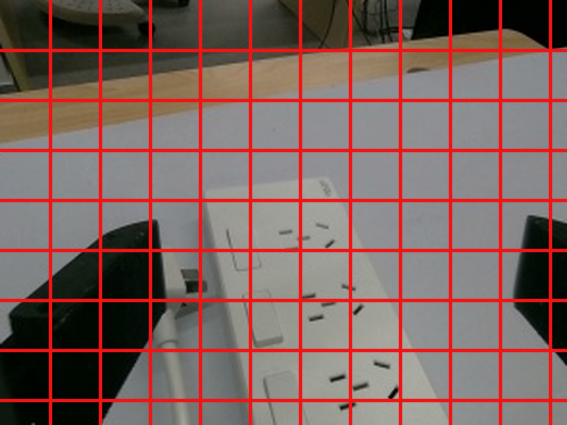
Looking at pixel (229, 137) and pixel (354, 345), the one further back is pixel (229, 137).
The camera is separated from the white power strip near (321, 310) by 8.4 inches.
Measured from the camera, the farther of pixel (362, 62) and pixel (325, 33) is pixel (325, 33).
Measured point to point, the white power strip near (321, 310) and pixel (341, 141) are 7.1 inches apart.
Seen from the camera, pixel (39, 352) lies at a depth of 2.4 inches.
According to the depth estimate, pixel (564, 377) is 9.0 inches from the camera.
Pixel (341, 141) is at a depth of 13.9 inches.
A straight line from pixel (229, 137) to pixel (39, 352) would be 11.4 inches long.
